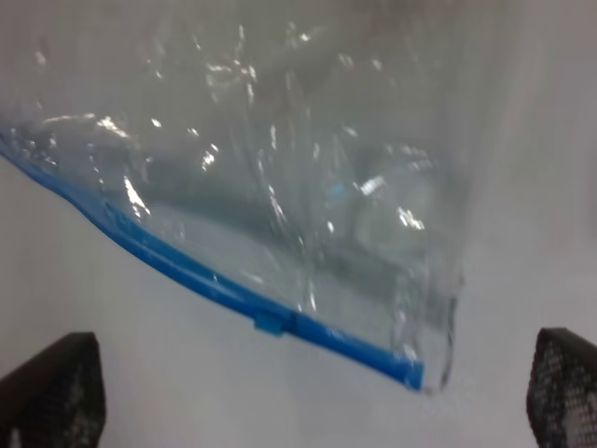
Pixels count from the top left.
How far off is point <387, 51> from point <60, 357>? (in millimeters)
134
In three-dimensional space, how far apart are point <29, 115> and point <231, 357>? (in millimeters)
185
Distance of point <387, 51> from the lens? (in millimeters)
183
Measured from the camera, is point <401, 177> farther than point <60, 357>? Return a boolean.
true
